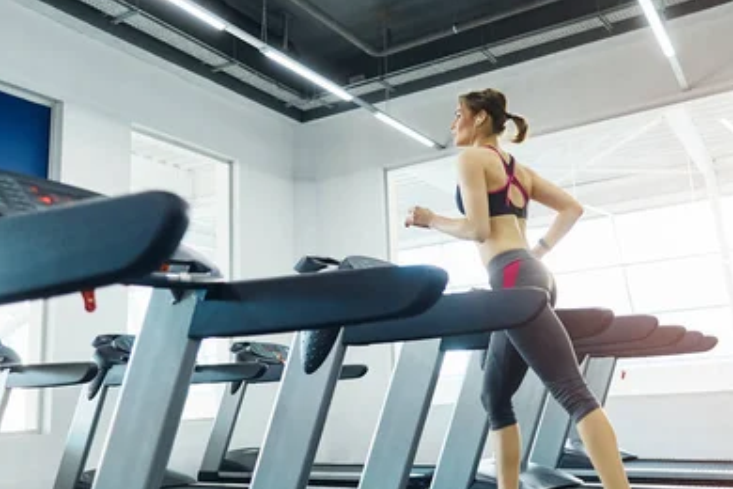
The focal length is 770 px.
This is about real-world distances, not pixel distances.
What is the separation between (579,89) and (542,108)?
348mm

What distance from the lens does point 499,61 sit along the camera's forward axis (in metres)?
6.64

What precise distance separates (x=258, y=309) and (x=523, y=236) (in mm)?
1258

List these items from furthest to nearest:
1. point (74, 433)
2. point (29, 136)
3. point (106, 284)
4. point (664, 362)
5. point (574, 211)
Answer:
1. point (664, 362)
2. point (29, 136)
3. point (74, 433)
4. point (574, 211)
5. point (106, 284)

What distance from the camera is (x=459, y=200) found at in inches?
99.0

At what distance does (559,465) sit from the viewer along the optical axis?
178 inches

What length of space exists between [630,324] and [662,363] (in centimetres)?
798

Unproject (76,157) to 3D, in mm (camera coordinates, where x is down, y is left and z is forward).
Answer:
(-603, 1986, 5479)

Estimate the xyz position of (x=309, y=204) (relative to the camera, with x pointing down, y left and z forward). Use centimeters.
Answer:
(-39, 54, 750)

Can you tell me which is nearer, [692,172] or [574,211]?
[574,211]

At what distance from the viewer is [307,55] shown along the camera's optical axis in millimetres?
6998

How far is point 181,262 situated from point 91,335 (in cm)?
431

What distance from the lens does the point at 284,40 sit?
633 centimetres

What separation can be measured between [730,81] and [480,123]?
3.83m

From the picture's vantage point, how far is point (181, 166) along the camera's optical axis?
896 centimetres

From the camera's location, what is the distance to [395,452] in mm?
2736

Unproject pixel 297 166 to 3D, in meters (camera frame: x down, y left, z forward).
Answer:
(-0.77, 0.66, 7.64)

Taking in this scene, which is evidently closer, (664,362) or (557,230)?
(557,230)

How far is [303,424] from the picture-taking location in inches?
85.7

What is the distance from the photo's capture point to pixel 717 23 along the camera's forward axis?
5662mm

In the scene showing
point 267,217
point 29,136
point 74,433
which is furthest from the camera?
point 267,217

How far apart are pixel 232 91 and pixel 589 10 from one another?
3151 mm

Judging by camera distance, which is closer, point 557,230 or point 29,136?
point 557,230
